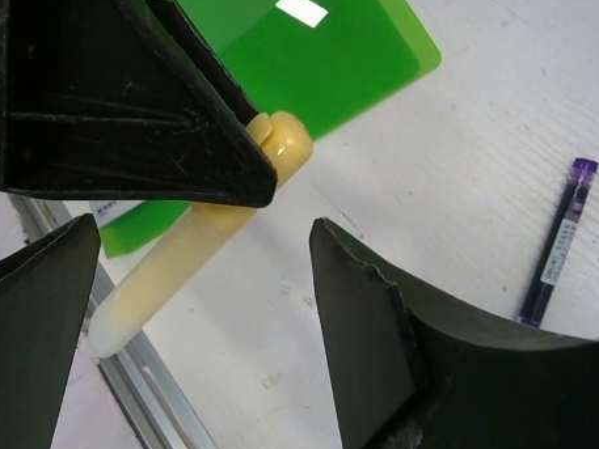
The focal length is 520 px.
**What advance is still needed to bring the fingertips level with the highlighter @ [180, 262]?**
0.7 centimeters.

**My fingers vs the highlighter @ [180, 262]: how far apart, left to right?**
Left 1.0 centimeters.

